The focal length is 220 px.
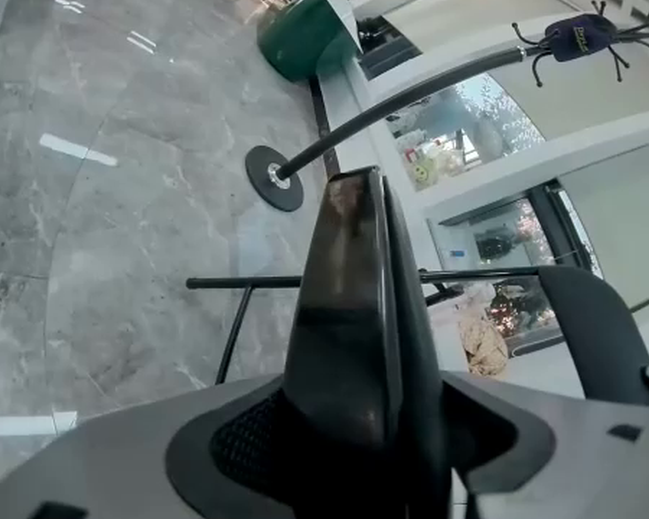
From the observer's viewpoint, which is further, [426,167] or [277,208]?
[426,167]

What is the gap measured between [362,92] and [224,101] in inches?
37.46

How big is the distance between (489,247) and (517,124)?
760 millimetres

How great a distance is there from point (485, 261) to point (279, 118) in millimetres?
1350

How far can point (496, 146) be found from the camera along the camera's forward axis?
92.3 centimetres

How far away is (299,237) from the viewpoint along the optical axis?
0.859 meters

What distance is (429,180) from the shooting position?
1.017 m

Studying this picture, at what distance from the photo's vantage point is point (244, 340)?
529 millimetres

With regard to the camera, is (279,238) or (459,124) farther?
(459,124)

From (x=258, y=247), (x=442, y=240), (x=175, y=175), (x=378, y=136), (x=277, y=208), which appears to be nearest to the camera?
(x=175, y=175)

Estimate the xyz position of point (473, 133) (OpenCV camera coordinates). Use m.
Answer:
(0.893, -0.811, 1.046)

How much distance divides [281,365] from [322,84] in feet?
6.414

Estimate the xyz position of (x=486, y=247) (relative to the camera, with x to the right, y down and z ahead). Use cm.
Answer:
(89.4, -7.7, 99.7)

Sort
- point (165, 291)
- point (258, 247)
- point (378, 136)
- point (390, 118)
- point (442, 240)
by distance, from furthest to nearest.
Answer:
point (390, 118) → point (378, 136) → point (442, 240) → point (258, 247) → point (165, 291)

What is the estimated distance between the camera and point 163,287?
424 mm

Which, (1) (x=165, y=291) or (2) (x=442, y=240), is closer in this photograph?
(1) (x=165, y=291)

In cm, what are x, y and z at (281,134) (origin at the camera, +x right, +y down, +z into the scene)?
(-22.5, -61.6, 101.2)

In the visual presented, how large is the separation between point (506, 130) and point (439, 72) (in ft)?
1.866

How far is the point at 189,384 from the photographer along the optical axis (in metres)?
0.382

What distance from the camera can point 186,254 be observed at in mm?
491

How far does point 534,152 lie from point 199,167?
1.242 meters

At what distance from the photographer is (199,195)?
56.7 cm

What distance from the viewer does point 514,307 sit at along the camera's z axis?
78.2 cm
